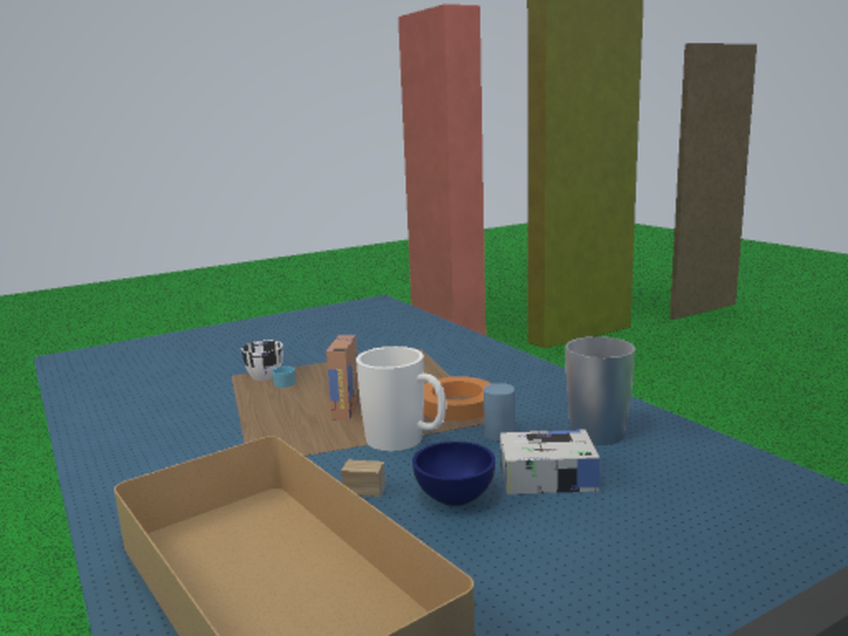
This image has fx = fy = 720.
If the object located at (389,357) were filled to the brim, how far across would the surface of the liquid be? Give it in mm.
78 millimetres

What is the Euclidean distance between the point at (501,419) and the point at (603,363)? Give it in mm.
154 millimetres

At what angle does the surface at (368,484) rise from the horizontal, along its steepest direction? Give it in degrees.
90°

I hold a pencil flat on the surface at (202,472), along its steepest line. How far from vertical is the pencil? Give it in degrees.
0°

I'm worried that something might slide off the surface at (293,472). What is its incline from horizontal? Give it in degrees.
90°

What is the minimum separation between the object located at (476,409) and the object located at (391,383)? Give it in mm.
42 millimetres

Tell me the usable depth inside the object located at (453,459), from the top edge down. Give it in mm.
41 millimetres

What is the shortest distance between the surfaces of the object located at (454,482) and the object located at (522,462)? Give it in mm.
13 millimetres

